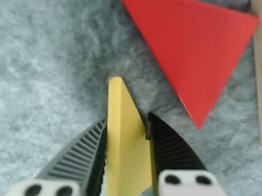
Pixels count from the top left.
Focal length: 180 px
The real-world distance between the red triangle at [196, 49] and the spot at pixel [152, 97] is approximately 4 cm.
Of the spot at pixel [152, 97] and the red triangle at [196, 49], the more distant from the viewpoint is the spot at pixel [152, 97].
Looking at the spot at pixel [28, 97] and the spot at pixel [53, 180], the one further back is the spot at pixel [28, 97].
In the depth comparison of the spot at pixel [44, 130] and the spot at pixel [51, 6], the closer one is the spot at pixel [51, 6].
